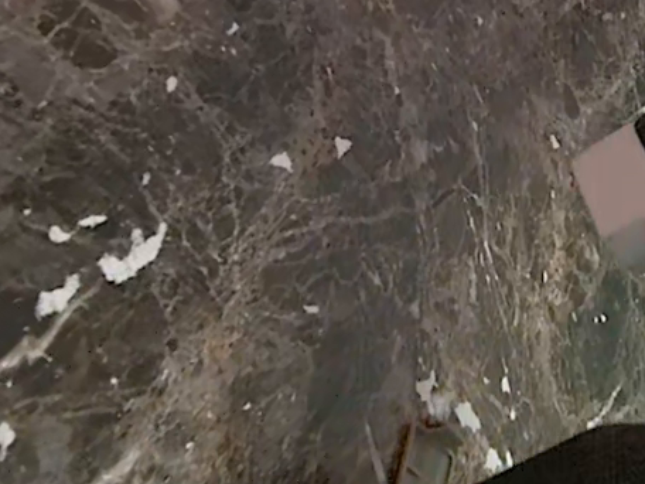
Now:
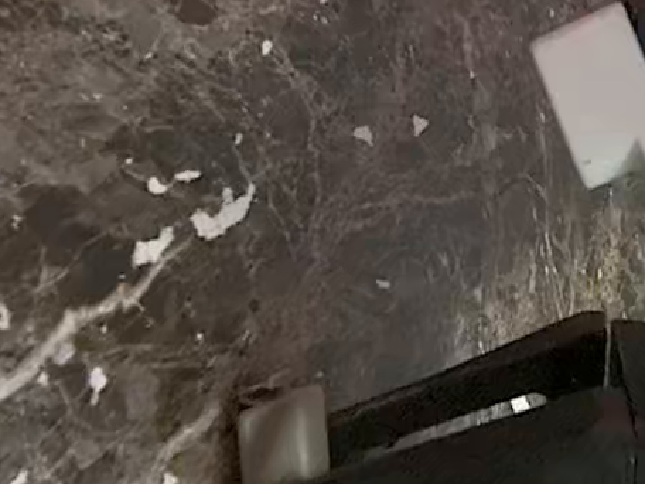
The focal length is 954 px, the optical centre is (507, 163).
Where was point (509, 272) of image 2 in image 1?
[448, 284]
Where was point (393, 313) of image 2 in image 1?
[324, 337]
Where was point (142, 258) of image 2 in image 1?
[47, 308]
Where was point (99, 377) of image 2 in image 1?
[6, 432]
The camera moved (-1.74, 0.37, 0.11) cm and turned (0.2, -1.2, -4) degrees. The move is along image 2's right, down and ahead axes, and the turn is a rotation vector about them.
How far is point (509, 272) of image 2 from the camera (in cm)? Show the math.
In image 1: (448, 284)
Lens distortion: small, but non-square pixels can throw off triangulation
Depth: about 33.3 cm
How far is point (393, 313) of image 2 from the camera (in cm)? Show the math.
In image 1: (324, 337)
Lens distortion: small, but non-square pixels can throw off triangulation
Depth: about 27.6 cm
